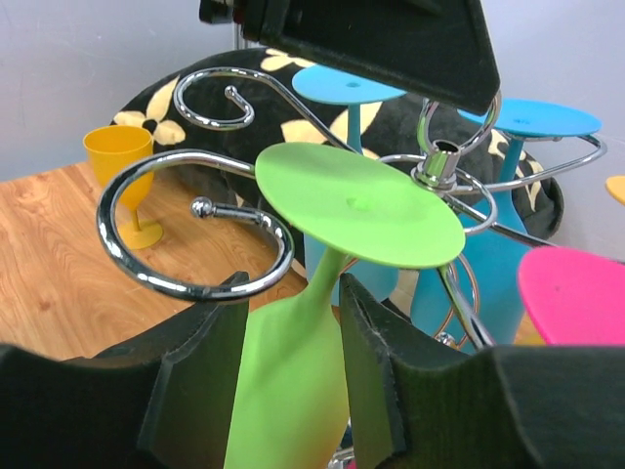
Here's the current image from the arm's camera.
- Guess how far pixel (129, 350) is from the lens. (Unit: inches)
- 3.0in
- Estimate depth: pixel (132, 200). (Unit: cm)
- 54.0cm
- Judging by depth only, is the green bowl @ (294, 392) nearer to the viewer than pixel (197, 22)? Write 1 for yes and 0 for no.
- 1
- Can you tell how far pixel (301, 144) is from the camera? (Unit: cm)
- 15.0cm
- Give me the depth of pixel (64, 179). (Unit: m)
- 0.706m
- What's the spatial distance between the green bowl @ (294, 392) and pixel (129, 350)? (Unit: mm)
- 87mm
